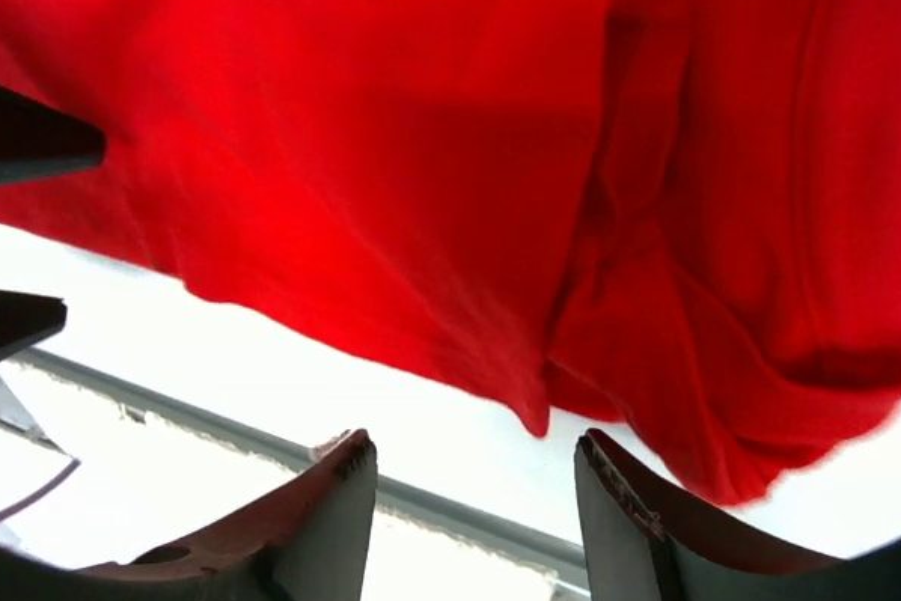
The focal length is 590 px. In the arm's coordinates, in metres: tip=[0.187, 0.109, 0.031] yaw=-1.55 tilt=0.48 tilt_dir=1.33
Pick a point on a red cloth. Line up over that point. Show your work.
Red cloth: at (442, 164)
Spot straight below the gripper: (511, 379)
Gap right in the image: about -0.017 m
Gap up in the image: about 0.060 m
Image right, in the arm's axes = (cos(yaw), sin(yaw)) = (cos(-1.55), sin(-1.55)) = (0.021, -1.000)
Image up, in the arm's axes = (-sin(yaw), cos(yaw)) = (1.000, 0.021)
Move = gap right * image right + gap up * image up = -0.017 * (0.021, -1.000) + 0.060 * (1.000, 0.021) = (0.060, 0.018) m
New position = tip + move = (0.187, 0.109) + (0.060, 0.018) = (0.247, 0.127) m
Length of the move = sqrt(0.060^2 + 0.018^2) = 0.063 m
Lined up before the move (within 0.02 m)? 0.063 >= 0.02, so no
